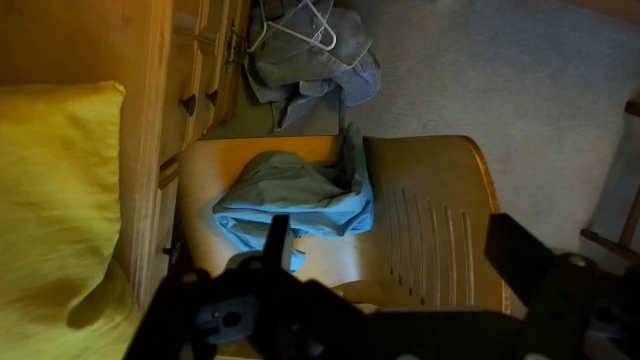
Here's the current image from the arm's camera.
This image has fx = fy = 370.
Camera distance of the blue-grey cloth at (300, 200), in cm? 68.3 cm
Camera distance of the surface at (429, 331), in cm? 8.9 cm
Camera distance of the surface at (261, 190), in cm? 67.5 cm
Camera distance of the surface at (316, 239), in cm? 80.2 cm
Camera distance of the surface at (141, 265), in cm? 45.0 cm
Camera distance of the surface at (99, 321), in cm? 36.0 cm
